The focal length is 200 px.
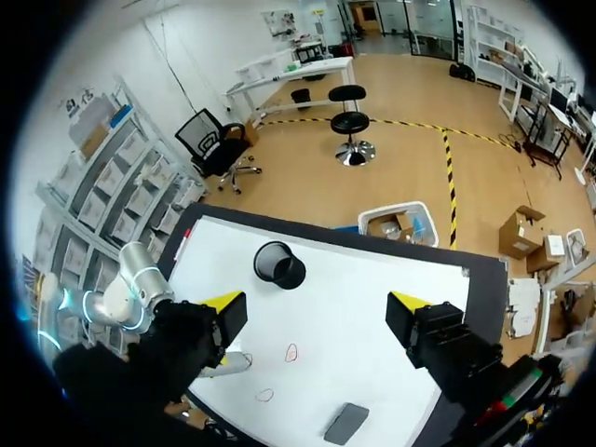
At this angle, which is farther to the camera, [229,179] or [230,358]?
[229,179]

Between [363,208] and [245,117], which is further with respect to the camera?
[245,117]

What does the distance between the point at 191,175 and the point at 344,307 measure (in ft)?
7.205

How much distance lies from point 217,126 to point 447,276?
215.0cm

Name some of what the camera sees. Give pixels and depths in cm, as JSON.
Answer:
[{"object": "probe", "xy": [228, 366], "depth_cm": 31.4}]

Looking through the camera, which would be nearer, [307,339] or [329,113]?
[307,339]

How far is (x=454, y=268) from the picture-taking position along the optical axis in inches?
13.77

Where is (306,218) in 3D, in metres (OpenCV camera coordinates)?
(-0.034, -0.046, 1.552)

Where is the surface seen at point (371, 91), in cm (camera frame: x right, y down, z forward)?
(91.6, -202.5, 240.1)

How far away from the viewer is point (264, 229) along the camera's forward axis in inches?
22.10

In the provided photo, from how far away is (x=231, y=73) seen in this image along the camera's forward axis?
7.405 ft

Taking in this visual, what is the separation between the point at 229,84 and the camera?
231.8cm

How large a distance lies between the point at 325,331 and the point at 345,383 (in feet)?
0.426

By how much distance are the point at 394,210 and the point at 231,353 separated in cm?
101.2

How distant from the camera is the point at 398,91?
2.237m

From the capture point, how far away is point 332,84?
2.863 metres

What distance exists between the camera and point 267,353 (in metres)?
0.377

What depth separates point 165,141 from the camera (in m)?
1.410
